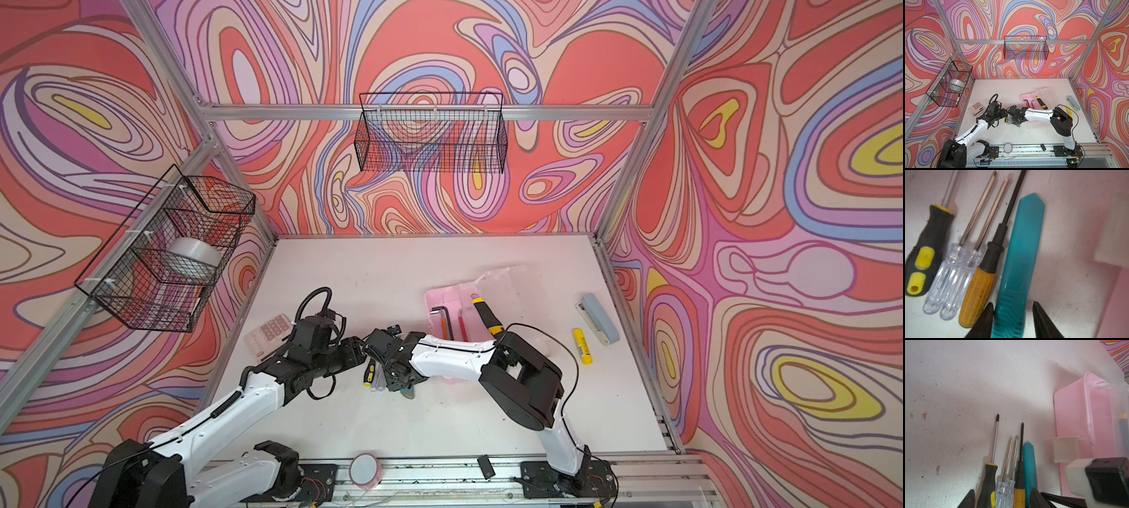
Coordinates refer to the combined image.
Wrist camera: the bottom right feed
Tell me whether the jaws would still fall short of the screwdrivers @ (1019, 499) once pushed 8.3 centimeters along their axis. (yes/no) No
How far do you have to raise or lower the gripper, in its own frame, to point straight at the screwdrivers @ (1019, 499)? Down 7.5 centimeters
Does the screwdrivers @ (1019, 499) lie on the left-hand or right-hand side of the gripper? Right
